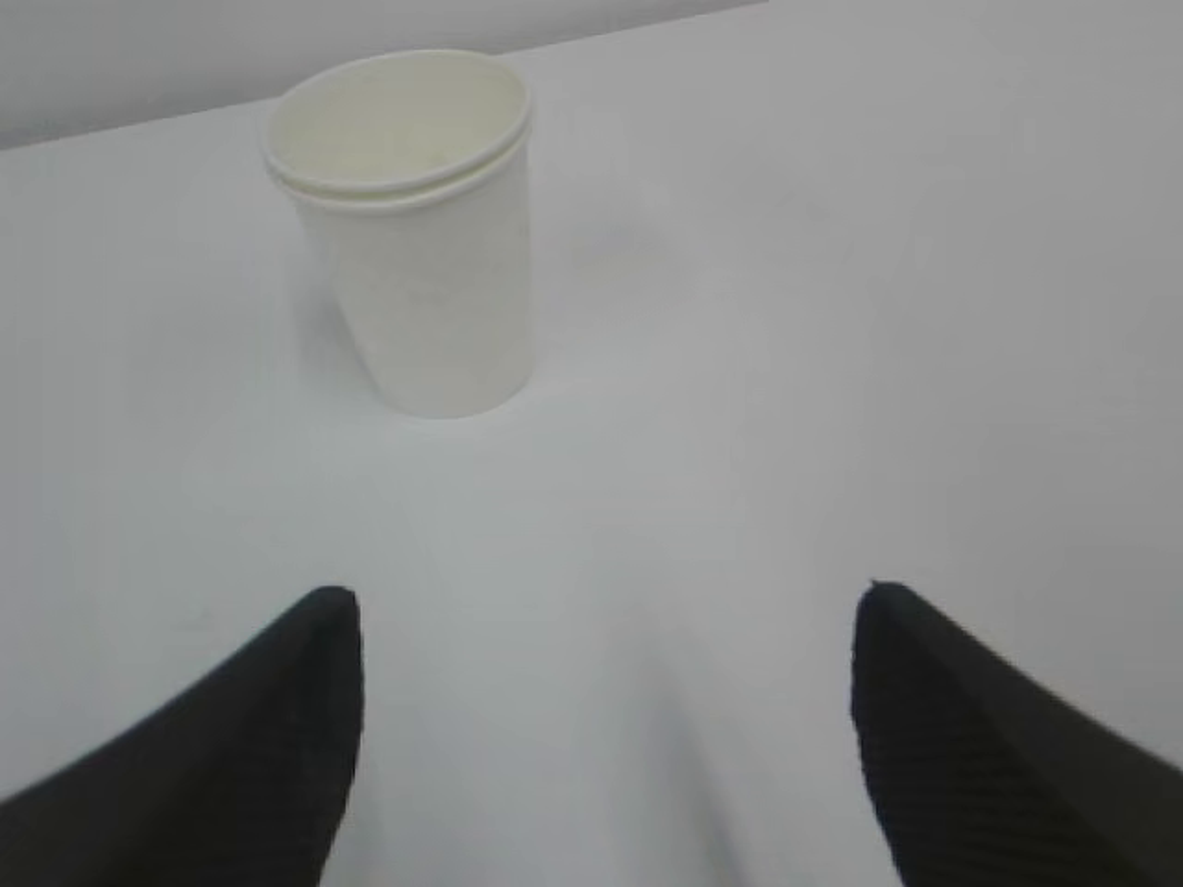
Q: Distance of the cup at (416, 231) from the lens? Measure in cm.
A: Around 22.6 cm.
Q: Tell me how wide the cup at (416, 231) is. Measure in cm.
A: Somewhere near 5.8 cm.
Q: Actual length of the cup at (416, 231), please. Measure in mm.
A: Approximately 103 mm.
